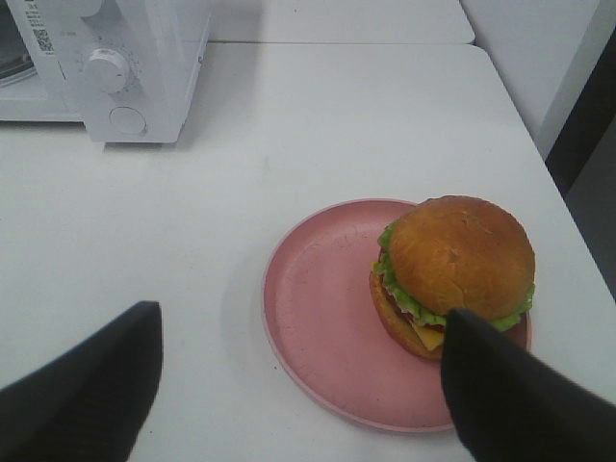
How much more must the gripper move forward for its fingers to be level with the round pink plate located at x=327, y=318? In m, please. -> 0.23 metres.
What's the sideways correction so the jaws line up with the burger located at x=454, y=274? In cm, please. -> Right by 9 centimetres.
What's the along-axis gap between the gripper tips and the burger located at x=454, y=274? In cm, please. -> 16 centimetres.
